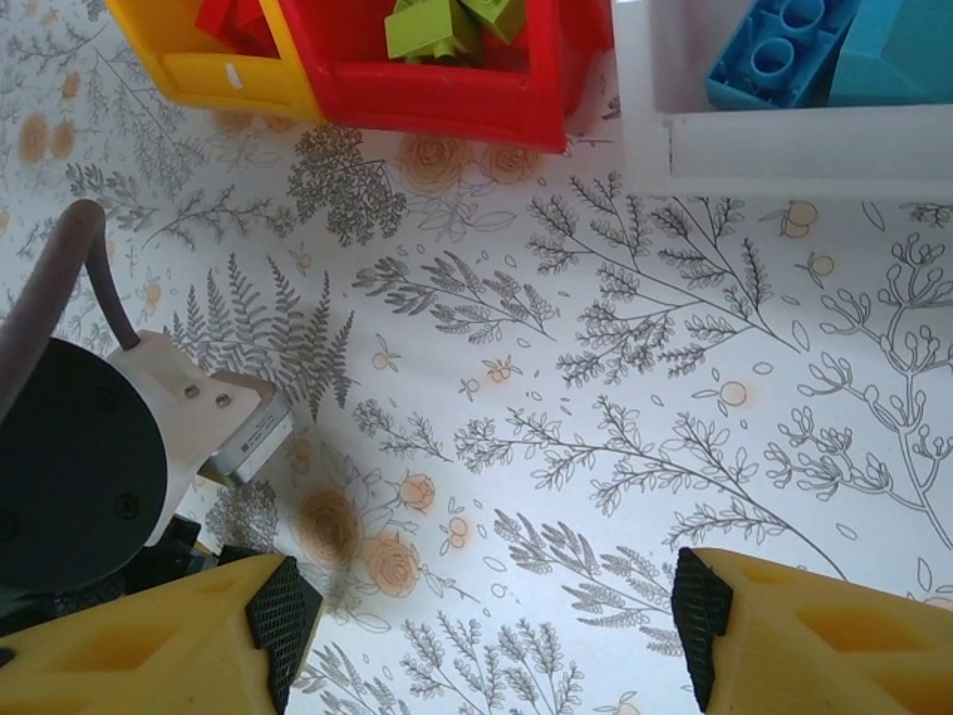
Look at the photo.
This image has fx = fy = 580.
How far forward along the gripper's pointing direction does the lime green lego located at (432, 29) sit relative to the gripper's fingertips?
Looks like 0.210 m.
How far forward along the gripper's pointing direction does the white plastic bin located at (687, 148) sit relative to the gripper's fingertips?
Looks like 0.132 m.
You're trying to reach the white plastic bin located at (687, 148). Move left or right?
Should be right.
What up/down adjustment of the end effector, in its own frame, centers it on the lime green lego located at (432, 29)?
The TCP, moving up or down in the end effector's frame to center on the lime green lego located at (432, 29), needs to go 0.094 m up.
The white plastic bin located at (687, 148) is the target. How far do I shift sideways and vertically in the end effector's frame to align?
It's 0.068 m to the right and 0.053 m up in the gripper's frame.
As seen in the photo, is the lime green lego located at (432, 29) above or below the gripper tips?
In the photo, the lime green lego located at (432, 29) is above the gripper tips.
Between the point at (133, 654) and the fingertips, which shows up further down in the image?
The point at (133, 654) is further down in the image.
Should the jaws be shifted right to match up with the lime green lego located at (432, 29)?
No.
